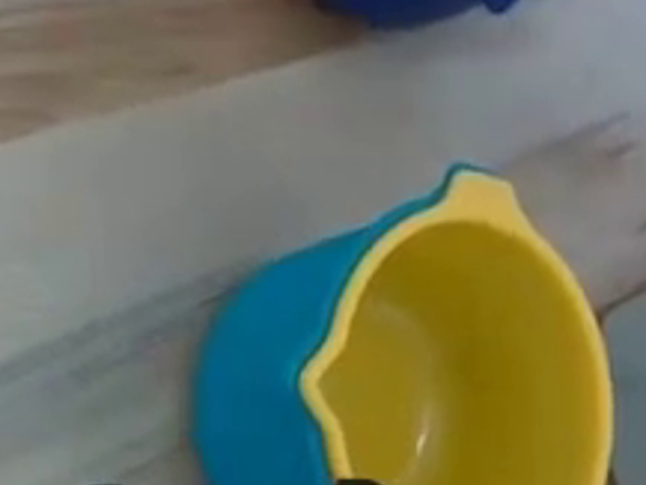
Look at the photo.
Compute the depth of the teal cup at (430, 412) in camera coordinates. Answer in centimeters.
approx. 25 cm

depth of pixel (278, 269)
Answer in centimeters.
approx. 22 cm

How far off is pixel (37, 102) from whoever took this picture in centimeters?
approx. 21 cm

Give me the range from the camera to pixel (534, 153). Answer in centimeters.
approx. 31 cm

